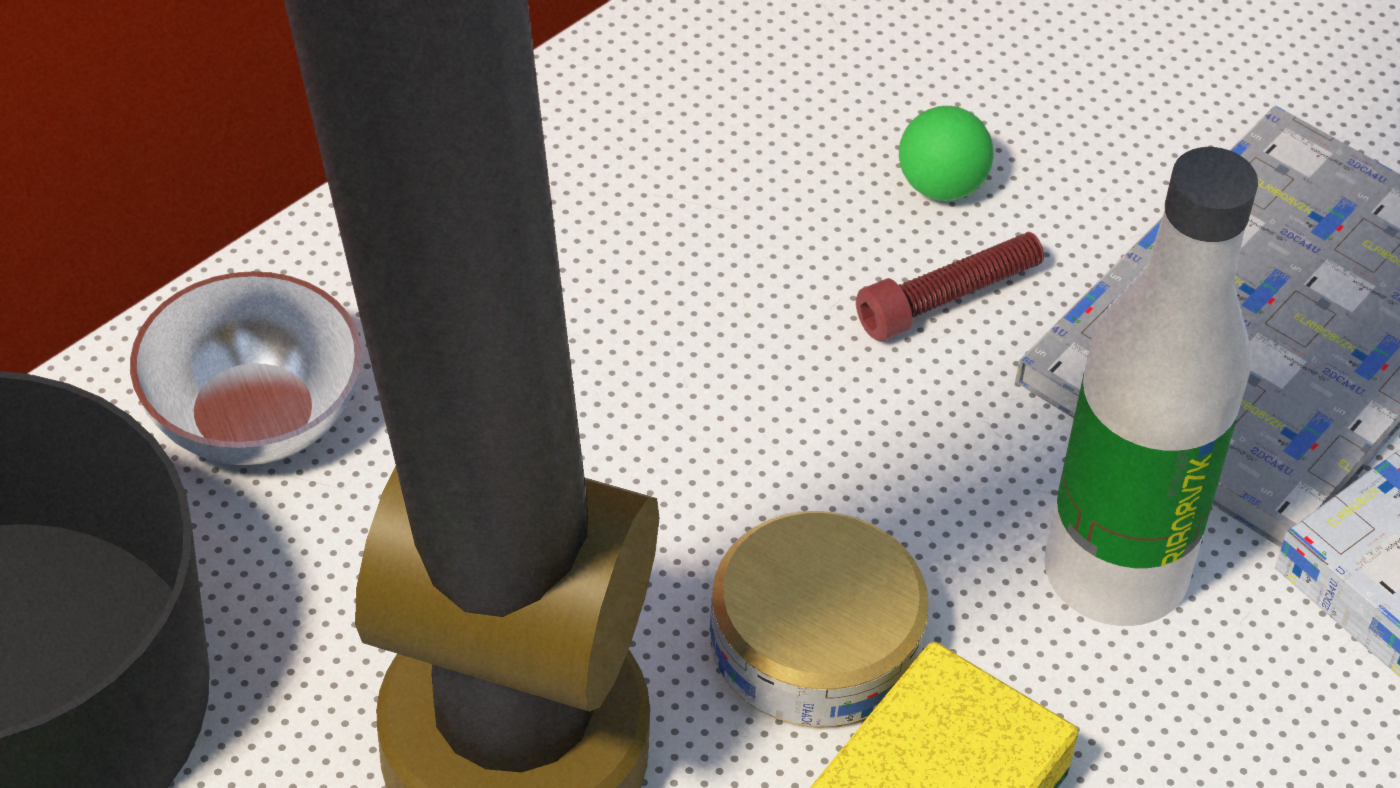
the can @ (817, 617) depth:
1.12 metres
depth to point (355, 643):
1.14 metres
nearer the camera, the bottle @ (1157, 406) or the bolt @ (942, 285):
The bottle
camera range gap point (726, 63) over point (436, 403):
0.50 metres
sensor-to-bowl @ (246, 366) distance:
1.23 metres
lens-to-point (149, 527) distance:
1.13 metres
